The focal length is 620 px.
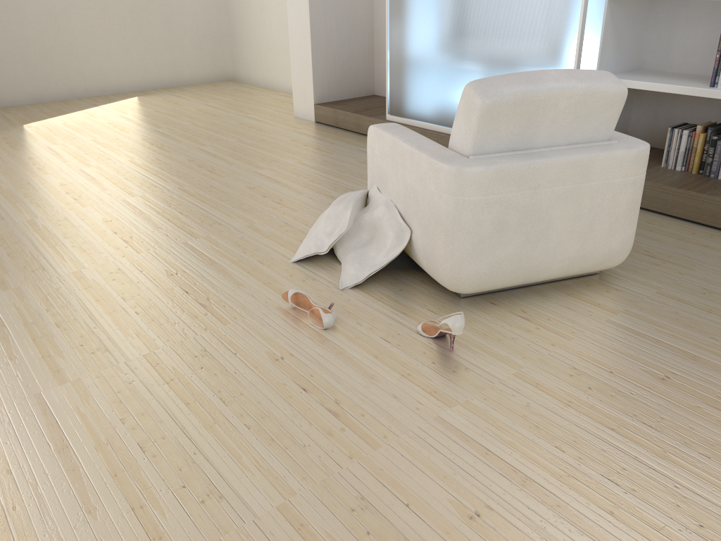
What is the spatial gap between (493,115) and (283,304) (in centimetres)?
109

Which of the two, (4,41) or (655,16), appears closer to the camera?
(655,16)

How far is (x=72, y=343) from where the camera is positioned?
228 centimetres

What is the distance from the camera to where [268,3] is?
7079 mm

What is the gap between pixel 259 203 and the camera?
368cm

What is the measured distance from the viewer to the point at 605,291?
256 centimetres

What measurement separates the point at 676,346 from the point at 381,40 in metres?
4.39

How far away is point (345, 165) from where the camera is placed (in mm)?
4368

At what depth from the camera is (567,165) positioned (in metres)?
2.31

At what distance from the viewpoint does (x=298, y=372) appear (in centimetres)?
208

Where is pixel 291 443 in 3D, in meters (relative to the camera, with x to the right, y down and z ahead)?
(-0.20, 0.49, 1.77)

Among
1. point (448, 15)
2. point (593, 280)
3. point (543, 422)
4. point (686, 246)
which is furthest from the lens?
point (448, 15)

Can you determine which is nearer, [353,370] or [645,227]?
[353,370]

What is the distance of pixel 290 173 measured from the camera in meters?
4.22

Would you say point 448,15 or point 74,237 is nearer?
point 74,237

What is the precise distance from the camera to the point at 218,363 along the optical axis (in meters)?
2.14

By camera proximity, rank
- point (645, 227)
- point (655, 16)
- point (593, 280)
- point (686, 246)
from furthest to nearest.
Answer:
point (655, 16)
point (645, 227)
point (686, 246)
point (593, 280)

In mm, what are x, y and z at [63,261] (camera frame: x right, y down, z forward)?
(-1409, -42, 2958)

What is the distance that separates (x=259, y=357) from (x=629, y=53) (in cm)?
307

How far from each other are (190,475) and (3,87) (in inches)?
259

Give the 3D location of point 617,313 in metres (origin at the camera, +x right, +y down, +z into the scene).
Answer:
(0.99, 0.16, 2.40)

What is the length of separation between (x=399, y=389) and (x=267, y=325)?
64 centimetres

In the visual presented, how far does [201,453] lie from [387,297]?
107 centimetres
